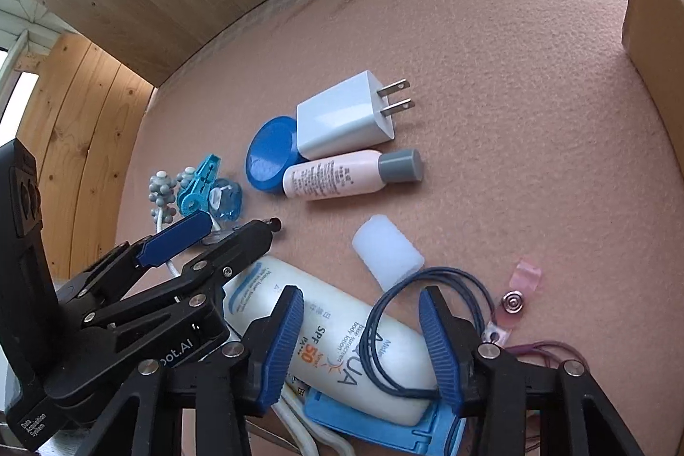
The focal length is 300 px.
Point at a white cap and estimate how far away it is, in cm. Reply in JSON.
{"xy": [388, 254], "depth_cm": 12.3}
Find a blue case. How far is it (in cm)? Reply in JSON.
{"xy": [383, 427], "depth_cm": 10.2}
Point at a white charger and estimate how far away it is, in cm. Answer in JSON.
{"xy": [344, 119], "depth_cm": 13.5}
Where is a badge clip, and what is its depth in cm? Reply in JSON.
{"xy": [513, 302], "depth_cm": 10.3}
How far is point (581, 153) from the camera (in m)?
0.097
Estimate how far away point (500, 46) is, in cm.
12.2
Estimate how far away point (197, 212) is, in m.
0.176
